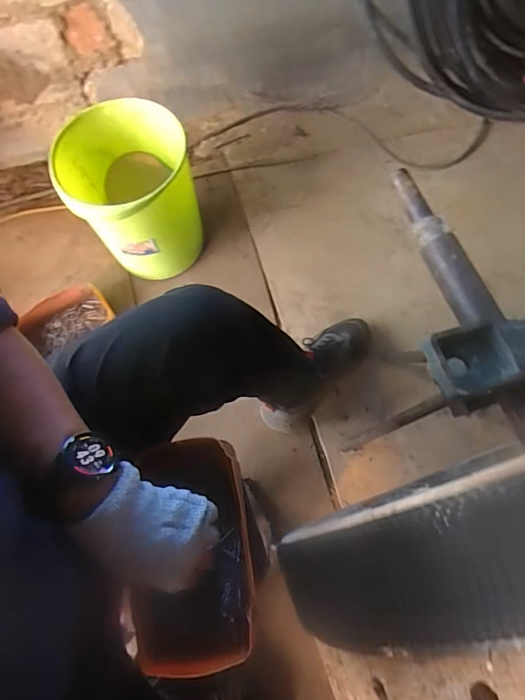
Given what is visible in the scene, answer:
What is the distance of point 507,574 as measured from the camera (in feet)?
0.820

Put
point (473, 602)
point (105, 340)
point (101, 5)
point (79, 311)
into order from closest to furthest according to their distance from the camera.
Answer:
point (473, 602) → point (105, 340) → point (101, 5) → point (79, 311)

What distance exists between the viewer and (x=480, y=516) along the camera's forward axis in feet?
0.856

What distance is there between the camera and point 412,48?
1.023 meters

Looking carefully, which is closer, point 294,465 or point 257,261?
point 294,465

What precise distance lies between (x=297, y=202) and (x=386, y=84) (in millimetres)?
365

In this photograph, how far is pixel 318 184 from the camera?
107.4 centimetres

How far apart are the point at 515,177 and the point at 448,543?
1.077 m

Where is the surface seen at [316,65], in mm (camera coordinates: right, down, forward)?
(127, -674, 1099)

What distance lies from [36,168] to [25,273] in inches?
9.97

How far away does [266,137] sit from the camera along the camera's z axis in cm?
112.6

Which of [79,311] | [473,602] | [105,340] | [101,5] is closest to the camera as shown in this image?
[473,602]

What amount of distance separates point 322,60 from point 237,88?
0.222m

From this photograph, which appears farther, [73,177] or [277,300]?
[277,300]

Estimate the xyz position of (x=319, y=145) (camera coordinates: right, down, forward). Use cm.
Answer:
(13.7, -48.7, 110.7)

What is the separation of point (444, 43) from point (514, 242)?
46.2cm

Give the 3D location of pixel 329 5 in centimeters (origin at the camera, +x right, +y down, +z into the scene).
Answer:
(13.8, -70.8, 95.6)

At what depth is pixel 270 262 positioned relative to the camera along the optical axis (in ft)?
3.374

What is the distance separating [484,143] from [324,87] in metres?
0.411

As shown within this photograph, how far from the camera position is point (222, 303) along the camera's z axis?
1.783 feet

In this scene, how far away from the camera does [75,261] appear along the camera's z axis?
103.0cm

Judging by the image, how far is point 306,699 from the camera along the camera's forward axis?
758mm

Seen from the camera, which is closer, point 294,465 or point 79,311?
point 294,465
